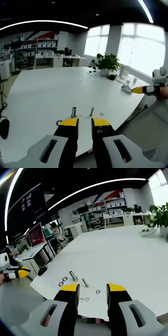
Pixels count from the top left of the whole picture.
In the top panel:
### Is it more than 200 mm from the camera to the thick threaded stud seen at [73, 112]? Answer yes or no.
yes

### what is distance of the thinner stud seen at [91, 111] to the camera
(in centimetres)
35.5 cm

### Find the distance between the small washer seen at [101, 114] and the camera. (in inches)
15.4 in

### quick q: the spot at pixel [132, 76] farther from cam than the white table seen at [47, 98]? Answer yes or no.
yes

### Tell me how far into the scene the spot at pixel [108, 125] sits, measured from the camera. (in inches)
3.3 in

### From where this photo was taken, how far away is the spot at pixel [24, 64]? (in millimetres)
3445 mm

